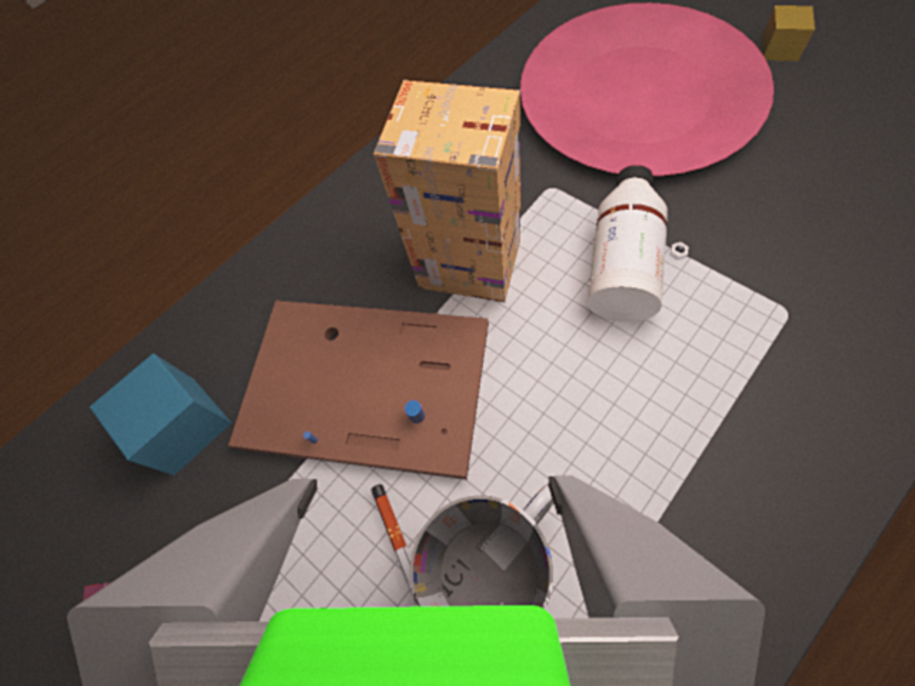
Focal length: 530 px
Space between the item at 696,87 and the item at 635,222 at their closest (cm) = 1.4
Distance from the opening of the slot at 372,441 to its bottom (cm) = 0.4
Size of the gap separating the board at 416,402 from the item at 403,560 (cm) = 1.2
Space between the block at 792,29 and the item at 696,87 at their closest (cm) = 1.3
